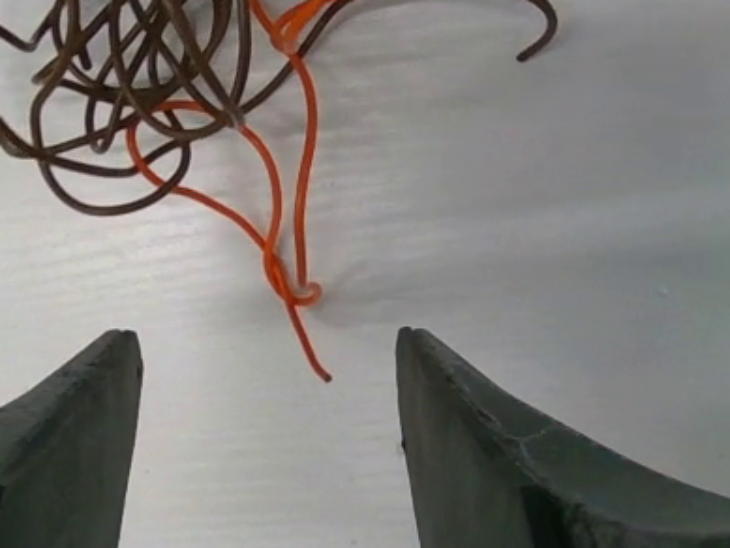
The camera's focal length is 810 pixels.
How far into the scene is pixel 286,77, counting from the camera?
164 mm.
How far into the scene is pixel 680,428, counting from the camera?
187 mm.
How far into the scene is pixel 640,68, counting from the camera?
159 mm.
